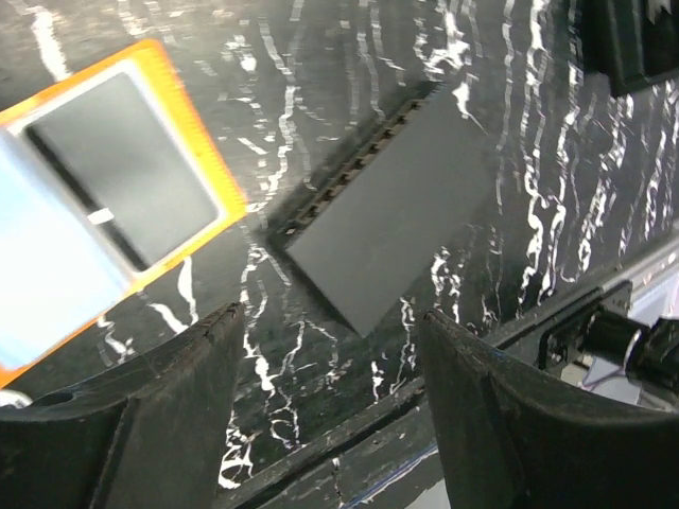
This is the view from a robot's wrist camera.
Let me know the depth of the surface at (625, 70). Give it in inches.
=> 16.1 in
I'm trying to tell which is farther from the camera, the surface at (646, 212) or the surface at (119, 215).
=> the surface at (646, 212)
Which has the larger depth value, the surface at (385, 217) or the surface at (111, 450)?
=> the surface at (385, 217)
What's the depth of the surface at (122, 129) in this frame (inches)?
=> 8.5 in
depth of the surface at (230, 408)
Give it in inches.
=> 5.2 in
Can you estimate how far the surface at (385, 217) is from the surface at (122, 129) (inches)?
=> 6.5 in
